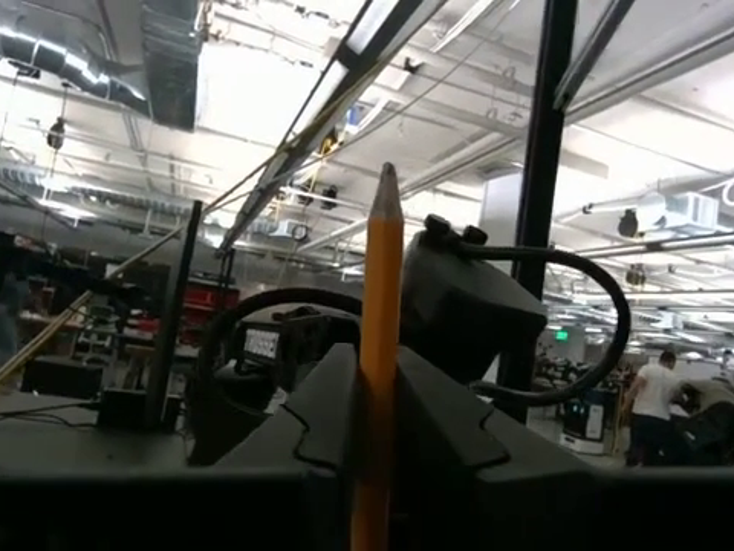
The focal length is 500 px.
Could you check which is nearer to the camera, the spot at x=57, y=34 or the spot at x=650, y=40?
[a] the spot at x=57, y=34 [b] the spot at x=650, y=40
b
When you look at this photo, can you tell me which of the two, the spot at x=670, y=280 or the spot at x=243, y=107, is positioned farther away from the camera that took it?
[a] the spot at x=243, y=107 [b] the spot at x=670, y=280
b
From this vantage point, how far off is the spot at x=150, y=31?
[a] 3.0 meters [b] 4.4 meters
a
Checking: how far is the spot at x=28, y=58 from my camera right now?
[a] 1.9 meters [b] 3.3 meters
b
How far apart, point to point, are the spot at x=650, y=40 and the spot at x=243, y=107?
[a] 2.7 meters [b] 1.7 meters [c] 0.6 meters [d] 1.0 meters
a
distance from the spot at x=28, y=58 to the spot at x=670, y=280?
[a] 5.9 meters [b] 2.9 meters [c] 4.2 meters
a
